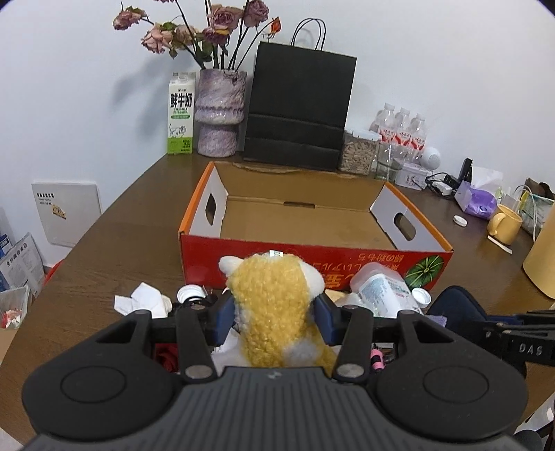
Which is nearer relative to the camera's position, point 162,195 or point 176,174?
point 162,195

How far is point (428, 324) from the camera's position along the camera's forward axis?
81 mm

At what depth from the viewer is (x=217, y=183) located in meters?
0.410

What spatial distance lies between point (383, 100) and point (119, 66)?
85.1cm

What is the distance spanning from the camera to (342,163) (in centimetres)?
69.3

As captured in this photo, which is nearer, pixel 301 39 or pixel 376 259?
pixel 376 259

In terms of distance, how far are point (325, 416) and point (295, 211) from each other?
420 mm

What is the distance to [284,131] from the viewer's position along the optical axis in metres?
0.637

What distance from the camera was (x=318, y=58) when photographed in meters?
0.535

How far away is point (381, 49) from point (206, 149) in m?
0.610

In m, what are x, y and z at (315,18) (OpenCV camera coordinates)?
(0.110, -0.593, 0.531)

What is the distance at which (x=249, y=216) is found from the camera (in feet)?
1.378

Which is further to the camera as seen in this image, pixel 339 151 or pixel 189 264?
pixel 339 151

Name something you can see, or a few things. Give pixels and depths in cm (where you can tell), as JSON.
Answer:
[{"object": "milk carton", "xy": [180, 115], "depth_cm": 61.3}, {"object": "black paper bag", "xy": [298, 104], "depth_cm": 60.1}, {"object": "red cardboard box", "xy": [312, 257]}]

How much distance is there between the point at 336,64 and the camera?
53.8 cm

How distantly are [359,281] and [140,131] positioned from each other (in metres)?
0.800

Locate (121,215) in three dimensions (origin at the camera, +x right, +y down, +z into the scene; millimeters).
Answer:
(-257, -28, 377)

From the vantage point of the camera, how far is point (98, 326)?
20.5cm
